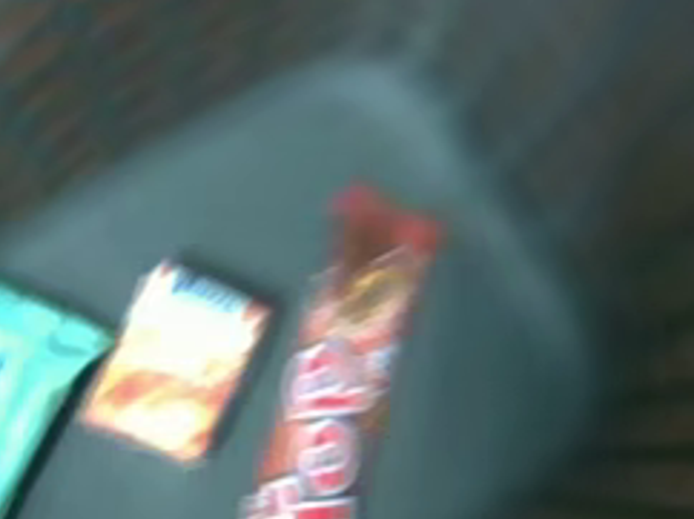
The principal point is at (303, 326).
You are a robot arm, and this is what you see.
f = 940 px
[request] Measured from the camera, what are the coordinates of the red bar along x right, y down, z forward? Please use mm.
[reply] (10, 30, 412)
[request] Relative to the camera, what is the 3D location of the small orange packet? Give three values in mm along the axes x right, y down, z forward.
[reply] (-54, 14, 396)
